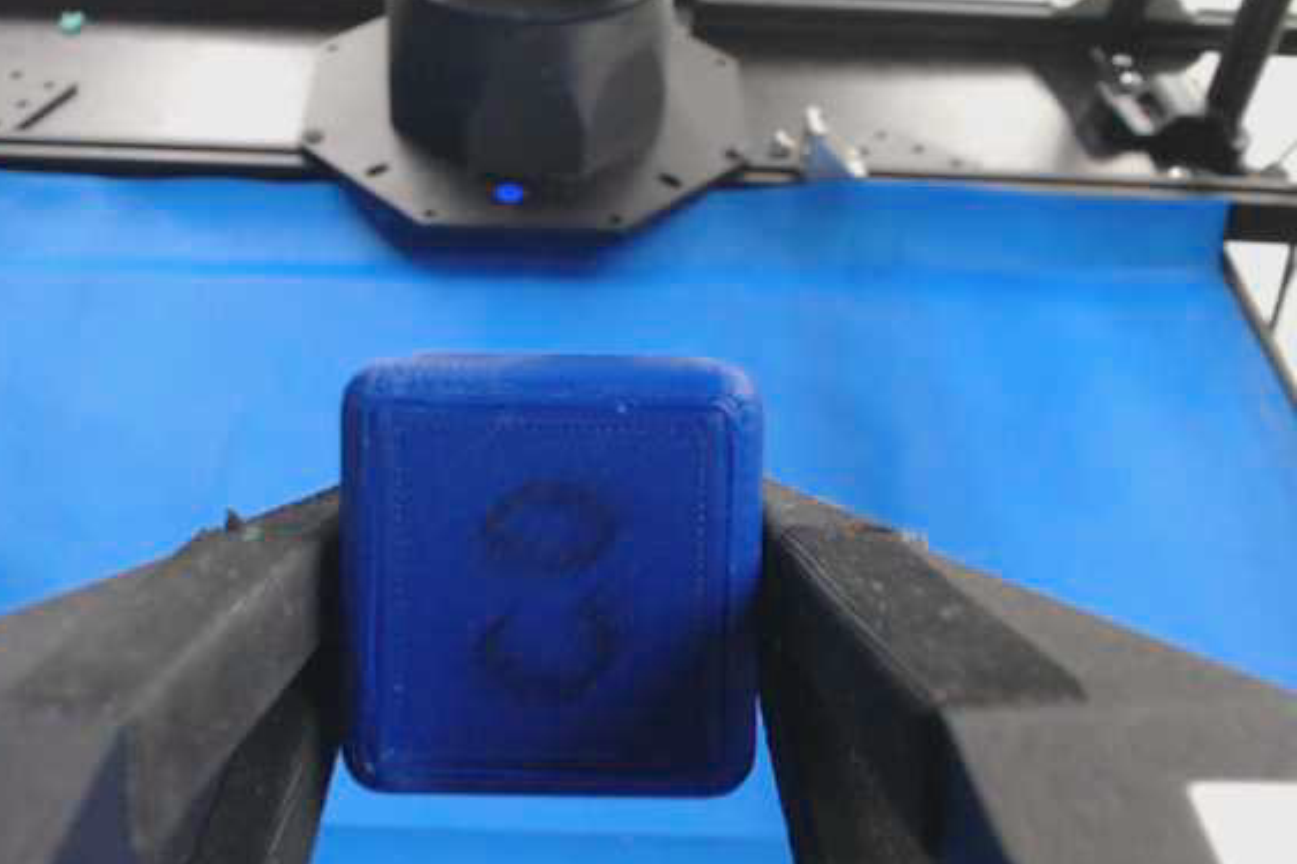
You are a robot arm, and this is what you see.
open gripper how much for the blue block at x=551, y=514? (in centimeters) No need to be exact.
Probably around 4 cm.
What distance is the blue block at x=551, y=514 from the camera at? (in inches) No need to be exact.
I'd say 5 in.
